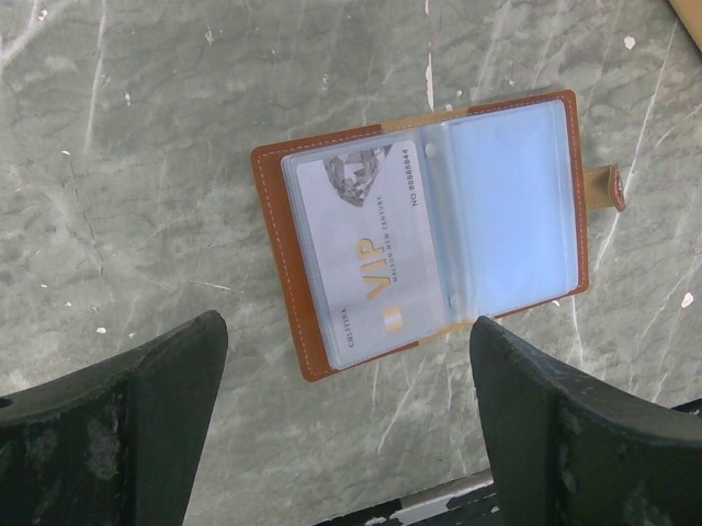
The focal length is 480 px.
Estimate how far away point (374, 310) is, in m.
0.209
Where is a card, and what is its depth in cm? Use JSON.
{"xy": [362, 191], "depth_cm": 19.8}
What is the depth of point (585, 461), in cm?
7.1
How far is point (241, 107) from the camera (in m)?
0.188
